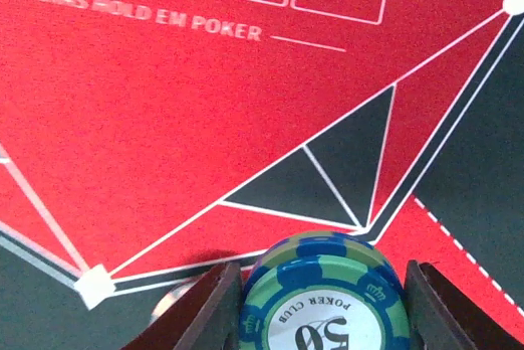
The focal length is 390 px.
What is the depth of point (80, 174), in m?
0.15
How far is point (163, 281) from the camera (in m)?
0.16
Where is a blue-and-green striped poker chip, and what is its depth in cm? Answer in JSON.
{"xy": [323, 321], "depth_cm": 8.9}
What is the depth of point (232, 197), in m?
0.15
